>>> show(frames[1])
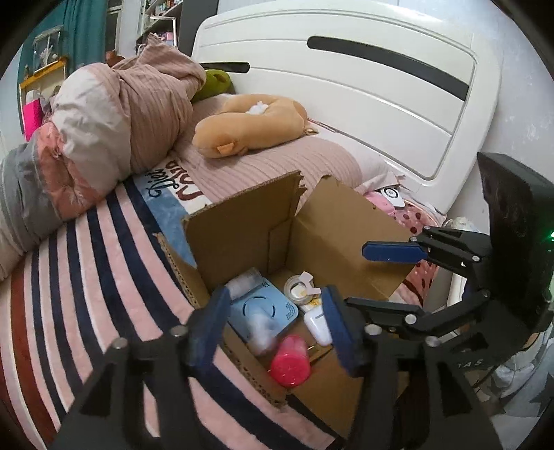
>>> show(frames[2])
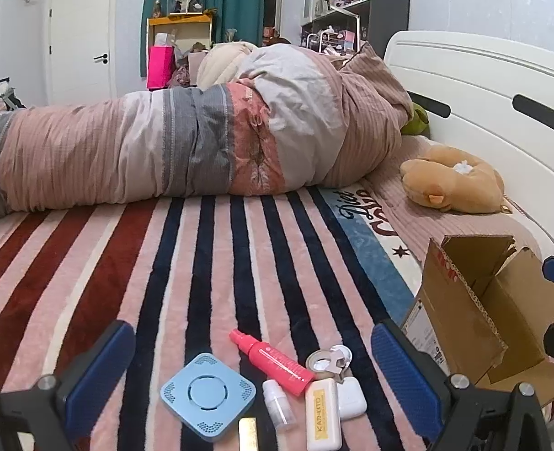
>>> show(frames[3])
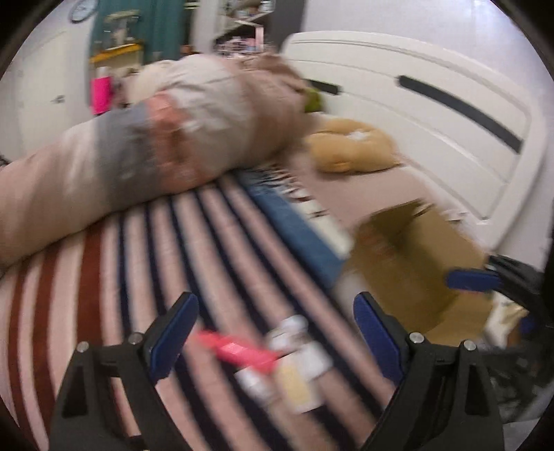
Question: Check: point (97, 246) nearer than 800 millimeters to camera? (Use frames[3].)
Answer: Yes

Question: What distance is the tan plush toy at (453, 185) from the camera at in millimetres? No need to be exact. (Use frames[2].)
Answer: 512

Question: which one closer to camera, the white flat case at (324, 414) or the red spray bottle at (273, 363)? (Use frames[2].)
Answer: white flat case

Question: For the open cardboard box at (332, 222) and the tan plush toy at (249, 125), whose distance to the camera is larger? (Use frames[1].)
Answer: tan plush toy

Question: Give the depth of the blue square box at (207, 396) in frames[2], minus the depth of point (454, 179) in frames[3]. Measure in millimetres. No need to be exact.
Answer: -271

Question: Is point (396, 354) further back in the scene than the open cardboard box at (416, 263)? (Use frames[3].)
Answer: No

